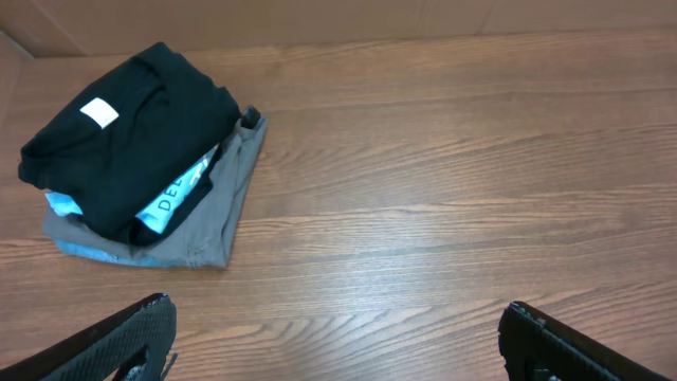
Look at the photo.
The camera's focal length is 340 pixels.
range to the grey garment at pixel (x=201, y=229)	46.6 cm.
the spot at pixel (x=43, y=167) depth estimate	39.4 cm.
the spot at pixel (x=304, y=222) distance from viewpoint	56.3 cm.
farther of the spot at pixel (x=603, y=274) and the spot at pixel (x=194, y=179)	The spot at pixel (x=603, y=274).
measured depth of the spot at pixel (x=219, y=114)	46.9 cm.
